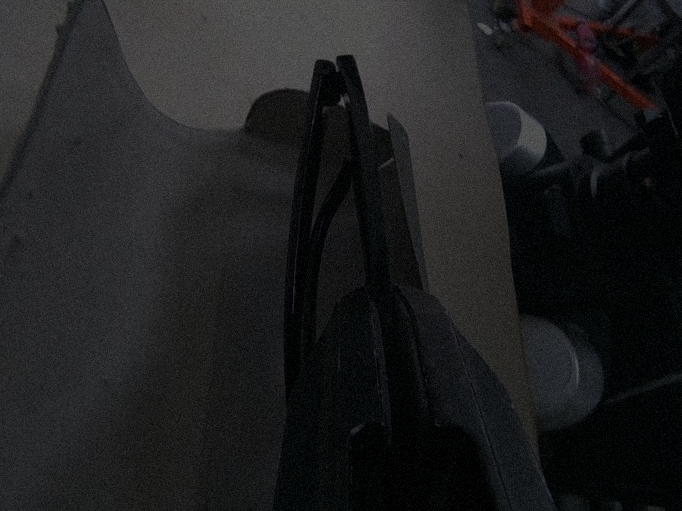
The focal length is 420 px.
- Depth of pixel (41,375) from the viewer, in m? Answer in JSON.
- {"estimate_m": 0.098}
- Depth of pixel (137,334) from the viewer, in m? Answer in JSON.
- {"estimate_m": 0.111}
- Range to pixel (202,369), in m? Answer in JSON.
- {"estimate_m": 0.114}
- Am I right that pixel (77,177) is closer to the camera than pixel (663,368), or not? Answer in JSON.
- {"estimate": true}
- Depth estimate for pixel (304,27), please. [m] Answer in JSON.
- {"estimate_m": 0.194}
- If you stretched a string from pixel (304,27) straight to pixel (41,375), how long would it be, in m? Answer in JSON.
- {"estimate_m": 0.175}
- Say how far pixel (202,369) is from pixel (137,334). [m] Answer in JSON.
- {"estimate_m": 0.020}
